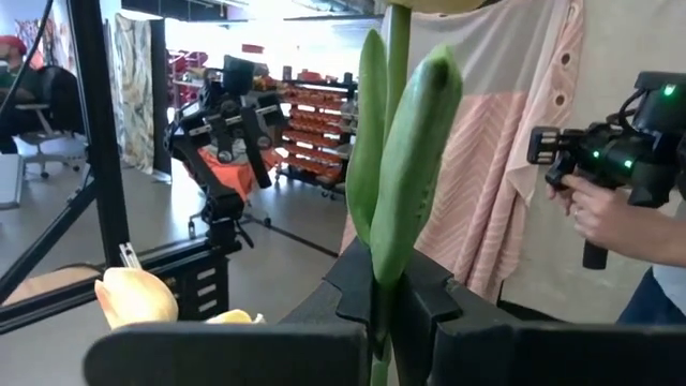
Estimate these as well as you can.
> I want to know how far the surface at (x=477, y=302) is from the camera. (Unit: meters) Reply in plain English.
The depth of the surface at (x=477, y=302) is 0.064 m.
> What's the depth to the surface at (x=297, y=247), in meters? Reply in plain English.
From the viewpoint of this photo, the surface at (x=297, y=247) is 2.726 m away.
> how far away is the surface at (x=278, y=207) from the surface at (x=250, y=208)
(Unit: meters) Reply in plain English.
Straight-line distance, the surface at (x=250, y=208) to the surface at (x=278, y=207): 0.274 m.
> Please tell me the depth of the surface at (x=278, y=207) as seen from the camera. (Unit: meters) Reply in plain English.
The distance from the camera to the surface at (x=278, y=207) is 3.474 m.
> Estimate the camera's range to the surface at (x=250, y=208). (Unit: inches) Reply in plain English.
The surface at (x=250, y=208) appears at a camera distance of 132.0 in.
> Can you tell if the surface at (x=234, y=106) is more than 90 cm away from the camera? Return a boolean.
false
